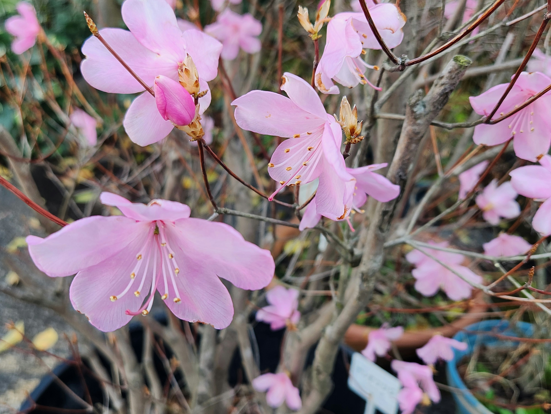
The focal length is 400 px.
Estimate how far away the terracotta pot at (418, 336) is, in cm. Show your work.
Edge pixels: (344, 341), (486, 303)
Physical size: about 17.3 cm
Size in the image = sqrt((486 - 344)^2 + (341 - 303)^2) = 147 px
Depth = focal length * physical size / size in the image = 400 * 17.3 / 147 = 47.1 cm
